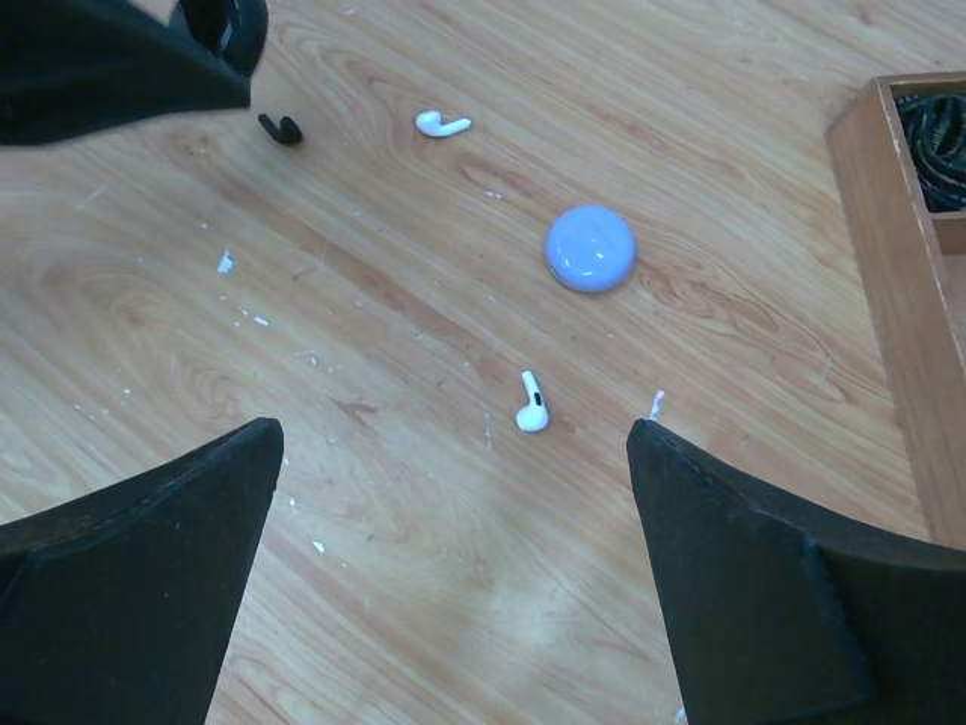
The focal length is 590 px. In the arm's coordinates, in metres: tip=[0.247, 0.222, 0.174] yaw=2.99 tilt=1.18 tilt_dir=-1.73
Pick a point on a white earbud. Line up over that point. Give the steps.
White earbud: pixel (532, 419)
Spot straight below the gripper: (457, 493)
Error right in the picture ≈ 0.038 m
Error up in the picture ≈ 0.036 m
Picture right, in the arm's axes = (cos(yaw), sin(yaw)) = (cos(2.99), sin(2.99)) = (-0.989, 0.151)
Picture up, in the arm's axes = (-sin(yaw), cos(yaw)) = (-0.151, -0.989)
Move = error right * picture right + error up * picture up = 0.038 * (-0.989, 0.151) + 0.036 * (-0.151, -0.989) = (-0.043, -0.030) m
New position = tip + move = (0.247, 0.222) + (-0.043, -0.030) = (0.204, 0.192) m
Length of the move = sqrt((-0.043)^2 + (-0.030)^2) = 0.052 m
Already lined up (within 0.02 m)? 0.052 >= 0.02, so no
